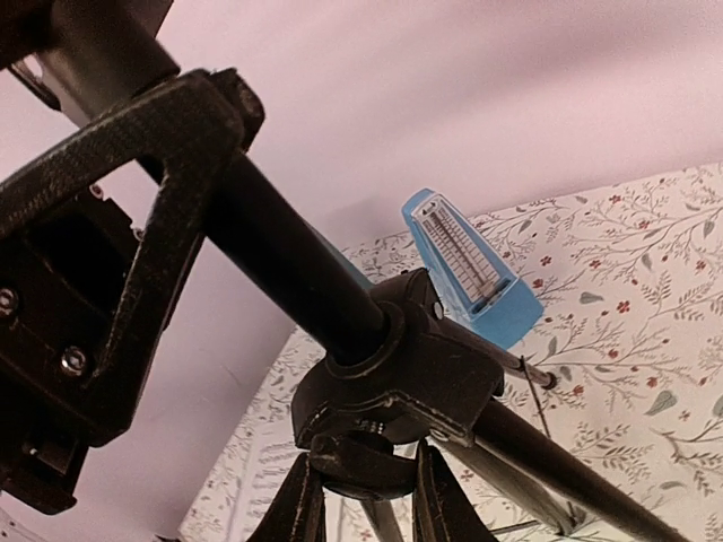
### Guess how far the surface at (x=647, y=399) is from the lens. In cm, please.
27.6 centimeters

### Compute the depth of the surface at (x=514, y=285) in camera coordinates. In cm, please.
41.0 centimeters

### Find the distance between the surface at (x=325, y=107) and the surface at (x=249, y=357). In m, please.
0.524 meters

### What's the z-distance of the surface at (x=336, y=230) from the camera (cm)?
87.3 centimeters

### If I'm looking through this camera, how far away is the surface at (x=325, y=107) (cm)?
63.2 centimeters

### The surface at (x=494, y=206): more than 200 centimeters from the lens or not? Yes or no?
No

